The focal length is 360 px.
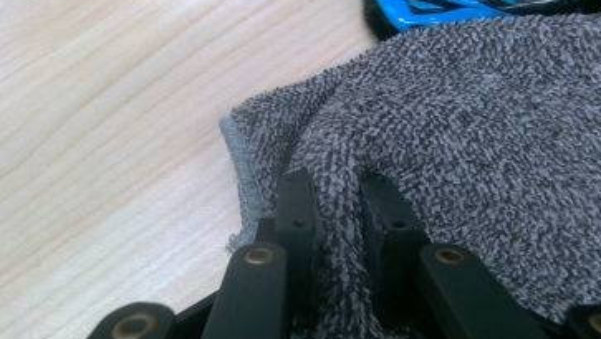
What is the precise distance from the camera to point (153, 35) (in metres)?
0.16

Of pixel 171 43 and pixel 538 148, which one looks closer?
pixel 538 148

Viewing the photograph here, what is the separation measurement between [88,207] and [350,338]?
0.385 feet

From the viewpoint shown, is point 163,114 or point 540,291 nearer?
point 540,291

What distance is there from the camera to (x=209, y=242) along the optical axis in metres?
0.14

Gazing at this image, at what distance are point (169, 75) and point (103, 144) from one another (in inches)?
1.57

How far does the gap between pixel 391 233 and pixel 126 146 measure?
12.0cm

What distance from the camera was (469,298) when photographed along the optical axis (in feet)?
0.18

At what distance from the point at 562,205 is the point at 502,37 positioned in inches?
1.91

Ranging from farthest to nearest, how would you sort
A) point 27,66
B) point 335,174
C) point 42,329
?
point 27,66, point 42,329, point 335,174

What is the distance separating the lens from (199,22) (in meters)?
0.16

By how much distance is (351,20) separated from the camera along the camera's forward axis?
0.16m

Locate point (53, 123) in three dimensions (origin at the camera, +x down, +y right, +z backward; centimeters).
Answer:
(-1.9, -10.4, -15.0)

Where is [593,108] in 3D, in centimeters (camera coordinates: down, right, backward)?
(-1.6, 7.9, -9.7)

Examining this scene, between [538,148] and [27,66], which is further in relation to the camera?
[27,66]

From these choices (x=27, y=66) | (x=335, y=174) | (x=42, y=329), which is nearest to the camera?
(x=335, y=174)

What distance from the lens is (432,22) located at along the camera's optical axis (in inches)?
5.28

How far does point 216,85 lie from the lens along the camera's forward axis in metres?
0.15

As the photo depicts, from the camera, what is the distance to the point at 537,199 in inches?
3.51

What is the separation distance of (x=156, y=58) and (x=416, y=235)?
13.6cm

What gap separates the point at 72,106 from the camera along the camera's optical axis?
152 millimetres

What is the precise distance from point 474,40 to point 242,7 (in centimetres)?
10.3

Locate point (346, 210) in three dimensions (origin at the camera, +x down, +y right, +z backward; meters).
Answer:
(0.009, 0.011, -0.082)
